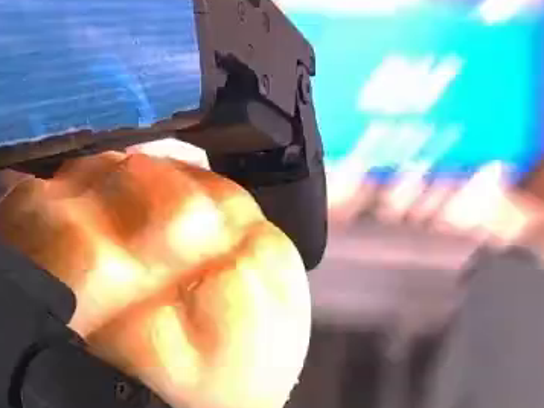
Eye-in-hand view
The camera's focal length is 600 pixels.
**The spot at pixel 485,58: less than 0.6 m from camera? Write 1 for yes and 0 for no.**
0

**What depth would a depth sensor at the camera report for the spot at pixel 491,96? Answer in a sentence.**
The estimated depth of the spot at pixel 491,96 from the camera is 1.31 m.

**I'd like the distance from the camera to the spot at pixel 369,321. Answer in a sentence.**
From the look of it, the spot at pixel 369,321 is 1.16 m from the camera.

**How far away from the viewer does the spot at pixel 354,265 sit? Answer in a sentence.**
Relative to the camera, the spot at pixel 354,265 sits at a depth of 1.14 m.

